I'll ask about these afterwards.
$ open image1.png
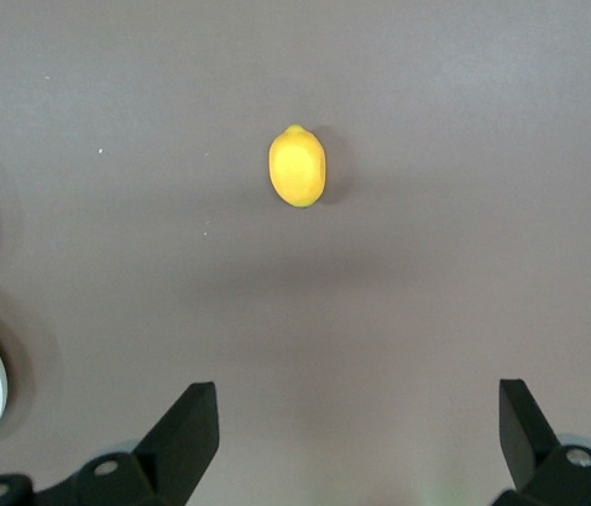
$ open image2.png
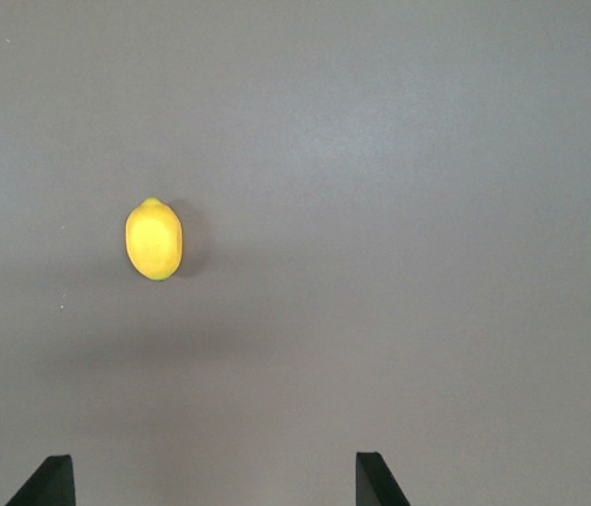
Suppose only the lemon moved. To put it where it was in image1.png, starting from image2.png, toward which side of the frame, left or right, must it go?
right
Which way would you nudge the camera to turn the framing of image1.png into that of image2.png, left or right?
right
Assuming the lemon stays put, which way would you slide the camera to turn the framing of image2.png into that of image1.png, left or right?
left
